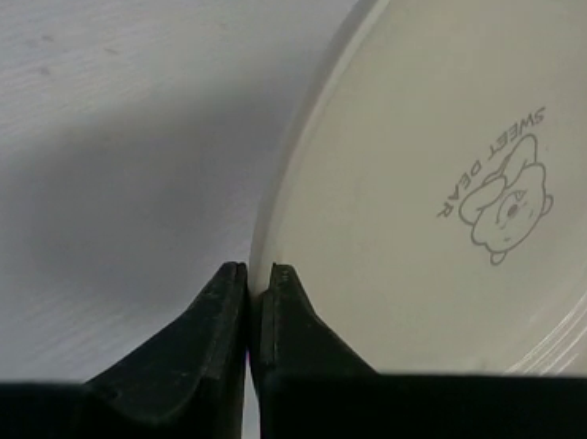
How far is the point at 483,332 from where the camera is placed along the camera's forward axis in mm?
207

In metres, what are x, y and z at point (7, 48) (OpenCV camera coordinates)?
(-0.128, -0.077, 0.272)

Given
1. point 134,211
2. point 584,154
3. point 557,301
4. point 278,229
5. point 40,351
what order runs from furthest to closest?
1. point 134,211
2. point 40,351
3. point 557,301
4. point 584,154
5. point 278,229

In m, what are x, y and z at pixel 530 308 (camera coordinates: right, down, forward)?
(0.082, 0.031, 0.215)

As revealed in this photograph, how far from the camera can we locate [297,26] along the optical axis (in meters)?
0.355

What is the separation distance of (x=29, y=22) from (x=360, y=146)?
20.0 centimetres

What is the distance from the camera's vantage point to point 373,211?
0.160 m

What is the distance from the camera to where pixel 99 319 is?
0.987ft

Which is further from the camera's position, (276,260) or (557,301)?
(557,301)

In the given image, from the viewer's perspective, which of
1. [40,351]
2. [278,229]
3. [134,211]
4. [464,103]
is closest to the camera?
[278,229]

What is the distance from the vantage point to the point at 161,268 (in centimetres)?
31.7

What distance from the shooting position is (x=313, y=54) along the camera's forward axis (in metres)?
0.362

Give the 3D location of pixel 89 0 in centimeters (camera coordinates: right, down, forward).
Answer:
(-9.7, -10.4, 29.0)

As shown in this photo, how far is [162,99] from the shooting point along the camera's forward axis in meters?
0.313

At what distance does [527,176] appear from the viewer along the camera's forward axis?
0.185 metres

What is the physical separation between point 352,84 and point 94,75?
193mm

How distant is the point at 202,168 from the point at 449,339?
17.3cm

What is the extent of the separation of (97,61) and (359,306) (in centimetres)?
19.3

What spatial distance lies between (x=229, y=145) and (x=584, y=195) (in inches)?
7.40

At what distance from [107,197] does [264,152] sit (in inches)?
3.62

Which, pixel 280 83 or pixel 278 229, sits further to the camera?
pixel 280 83

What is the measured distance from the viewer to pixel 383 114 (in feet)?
0.485

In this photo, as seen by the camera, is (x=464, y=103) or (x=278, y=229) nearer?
(x=278, y=229)
